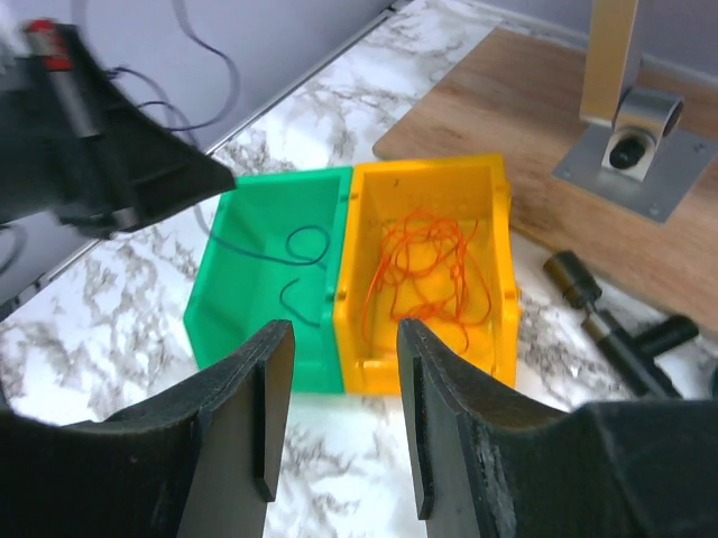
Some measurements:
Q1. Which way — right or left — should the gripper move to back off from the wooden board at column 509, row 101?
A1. left

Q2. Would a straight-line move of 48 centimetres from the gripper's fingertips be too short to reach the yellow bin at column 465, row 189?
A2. no

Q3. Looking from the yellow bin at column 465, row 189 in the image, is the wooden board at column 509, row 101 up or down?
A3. up

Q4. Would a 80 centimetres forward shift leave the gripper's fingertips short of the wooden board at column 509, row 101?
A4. no

